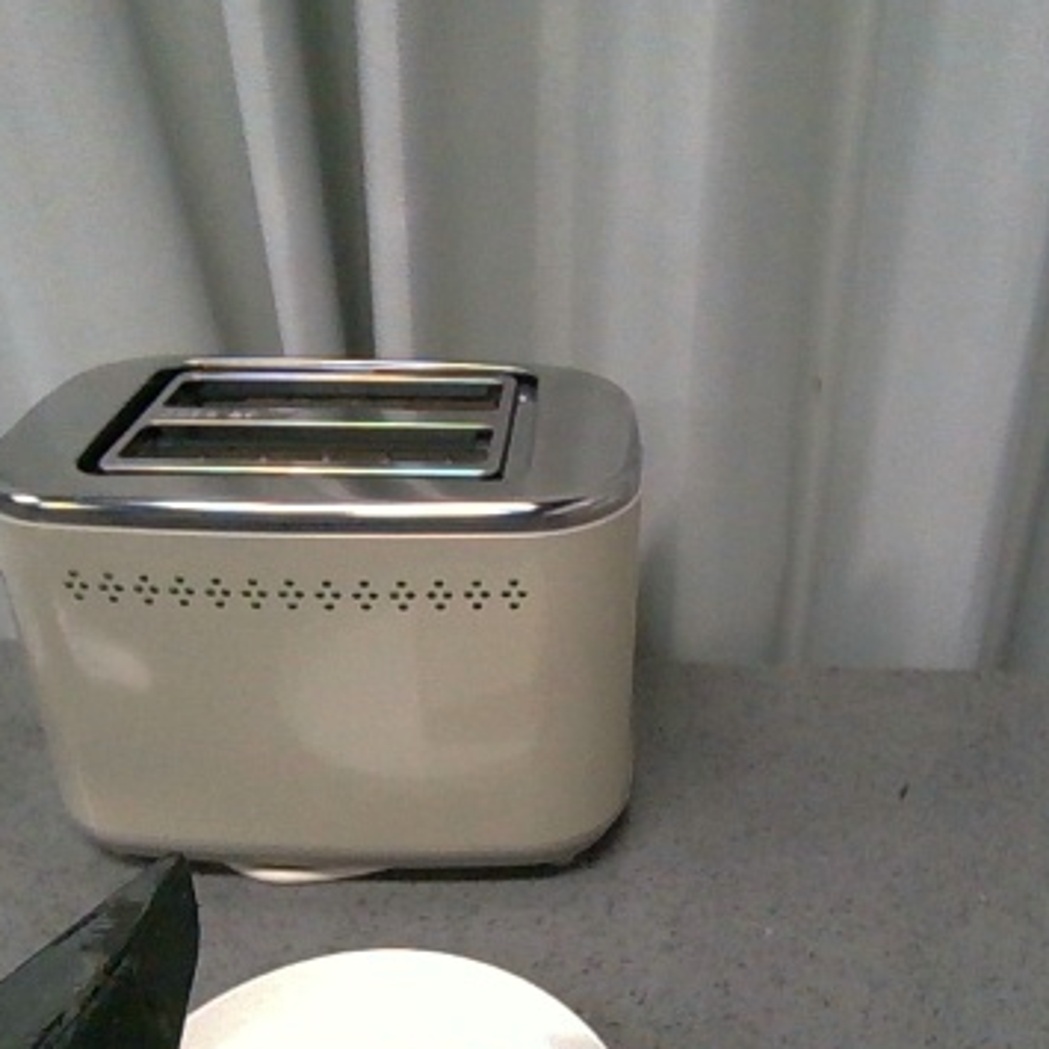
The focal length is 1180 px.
1. Camera distance of the toaster at column 326, row 595, in centimeters? Format: JSON
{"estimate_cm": 42.7}
2. Not the length, the width: how wide is the toaster at column 326, row 595, in centimeters? Format: JSON
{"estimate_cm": 23.7}
